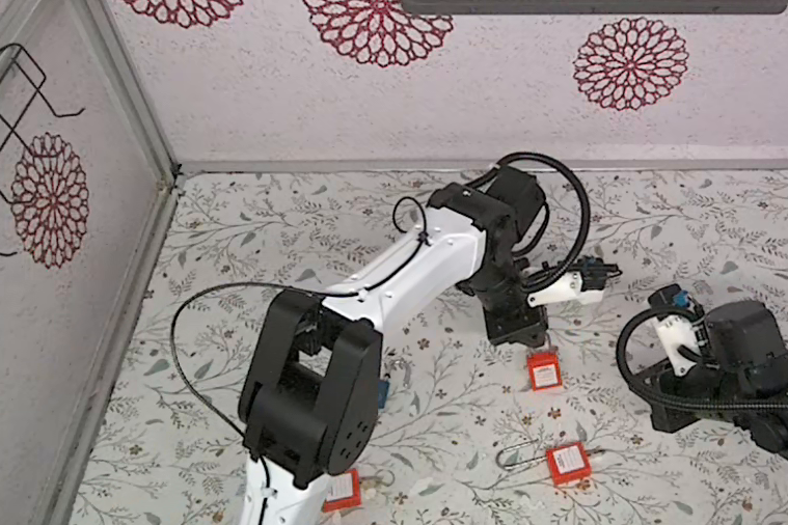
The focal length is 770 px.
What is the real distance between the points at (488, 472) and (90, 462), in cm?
47.9
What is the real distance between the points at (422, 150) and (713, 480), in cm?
67.0
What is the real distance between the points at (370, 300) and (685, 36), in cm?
71.5
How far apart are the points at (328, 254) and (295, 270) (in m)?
0.05
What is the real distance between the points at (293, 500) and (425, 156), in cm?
74.7
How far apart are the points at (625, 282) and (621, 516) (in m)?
0.34
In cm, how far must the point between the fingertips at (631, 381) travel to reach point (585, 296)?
12.4
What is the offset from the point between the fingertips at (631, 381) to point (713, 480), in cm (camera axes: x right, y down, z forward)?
9.7, 11.8, -0.1
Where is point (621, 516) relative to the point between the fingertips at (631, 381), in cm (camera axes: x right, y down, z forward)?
-1.7, 15.0, -2.9
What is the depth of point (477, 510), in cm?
89.1
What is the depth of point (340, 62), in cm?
112.6
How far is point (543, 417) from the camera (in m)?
0.96
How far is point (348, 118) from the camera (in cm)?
120.5
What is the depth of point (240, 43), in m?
1.10
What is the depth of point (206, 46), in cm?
109.9
